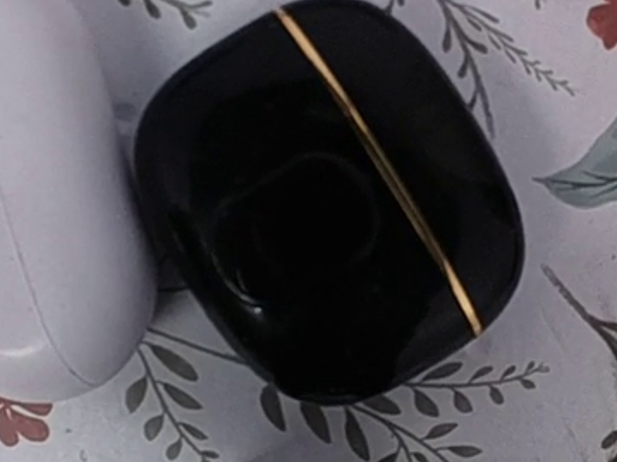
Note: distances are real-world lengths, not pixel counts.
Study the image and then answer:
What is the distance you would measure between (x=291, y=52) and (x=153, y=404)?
0.205ft

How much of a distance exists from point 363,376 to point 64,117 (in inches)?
2.04

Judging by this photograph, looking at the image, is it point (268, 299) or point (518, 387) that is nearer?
point (268, 299)

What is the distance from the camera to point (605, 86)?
0.09 meters

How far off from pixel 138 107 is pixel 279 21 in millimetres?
32

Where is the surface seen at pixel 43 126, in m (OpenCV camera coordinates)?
(-0.034, -0.013, 0.070)

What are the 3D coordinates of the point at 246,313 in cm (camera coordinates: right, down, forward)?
(-0.8, 1.0, 7.2)

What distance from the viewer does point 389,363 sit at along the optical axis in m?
0.07

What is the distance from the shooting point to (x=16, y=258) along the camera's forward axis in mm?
69

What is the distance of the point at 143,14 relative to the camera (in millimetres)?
90

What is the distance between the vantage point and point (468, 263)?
0.234 feet

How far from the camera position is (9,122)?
6.8cm

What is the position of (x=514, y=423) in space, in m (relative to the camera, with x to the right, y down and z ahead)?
(0.036, 0.034, 0.096)

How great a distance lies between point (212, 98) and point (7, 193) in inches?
1.15

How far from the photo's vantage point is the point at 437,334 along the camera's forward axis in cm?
7.3

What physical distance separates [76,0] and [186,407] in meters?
0.07

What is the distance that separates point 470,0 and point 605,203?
4.2 centimetres

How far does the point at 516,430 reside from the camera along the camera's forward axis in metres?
0.10

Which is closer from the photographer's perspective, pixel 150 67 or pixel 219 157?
pixel 219 157

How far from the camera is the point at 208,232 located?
7.1cm

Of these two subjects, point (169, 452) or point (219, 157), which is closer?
point (219, 157)
